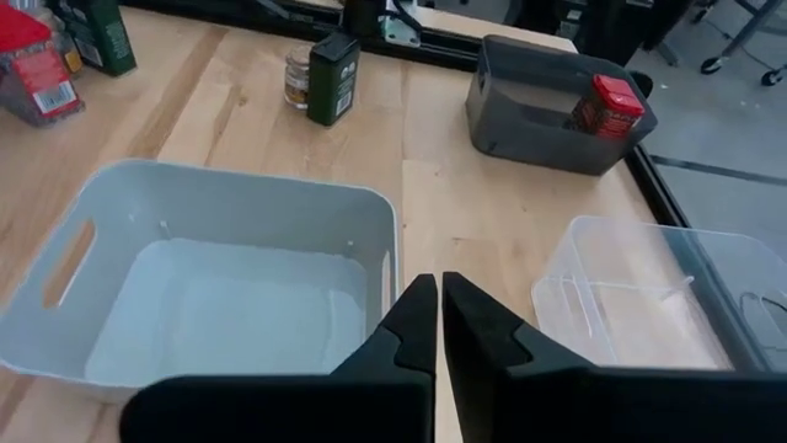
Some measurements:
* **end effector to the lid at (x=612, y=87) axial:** 37.7 centimetres.
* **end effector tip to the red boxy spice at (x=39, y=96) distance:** 41.3 centimetres.
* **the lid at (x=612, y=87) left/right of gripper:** Right.
